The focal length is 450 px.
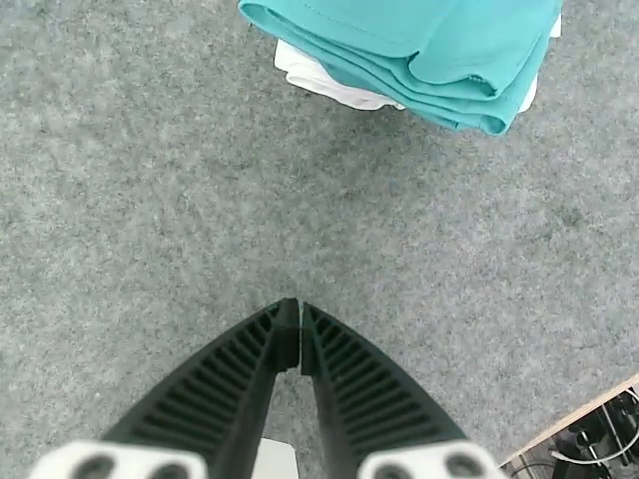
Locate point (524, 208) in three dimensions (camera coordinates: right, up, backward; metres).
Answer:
(0.116, 0.019, -0.268)

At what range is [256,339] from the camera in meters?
0.120

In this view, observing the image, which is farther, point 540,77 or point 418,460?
point 540,77

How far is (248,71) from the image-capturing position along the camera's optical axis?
25.4 centimetres

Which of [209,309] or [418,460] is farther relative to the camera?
[209,309]

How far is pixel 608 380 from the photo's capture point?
0.880 ft

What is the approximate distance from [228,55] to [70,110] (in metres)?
0.089

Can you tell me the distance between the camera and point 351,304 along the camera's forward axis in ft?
0.830

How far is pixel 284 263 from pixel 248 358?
5.62 inches

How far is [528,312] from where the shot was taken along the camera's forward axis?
0.265m

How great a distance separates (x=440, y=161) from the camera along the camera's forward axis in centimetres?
26.4

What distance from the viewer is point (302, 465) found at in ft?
0.785

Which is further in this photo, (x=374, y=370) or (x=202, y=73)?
(x=202, y=73)

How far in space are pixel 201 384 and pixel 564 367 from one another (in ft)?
0.793

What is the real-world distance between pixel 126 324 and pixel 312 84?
164 mm

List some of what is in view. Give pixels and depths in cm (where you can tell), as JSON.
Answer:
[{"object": "folded teal shirt", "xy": [419, 49]}, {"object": "folded white shirt", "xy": [320, 81], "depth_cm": 24.7}, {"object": "grey felt table", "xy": [150, 201], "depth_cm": 24.3}]

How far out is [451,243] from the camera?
0.860ft

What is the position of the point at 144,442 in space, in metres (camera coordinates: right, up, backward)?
(-0.032, -0.035, -0.079)
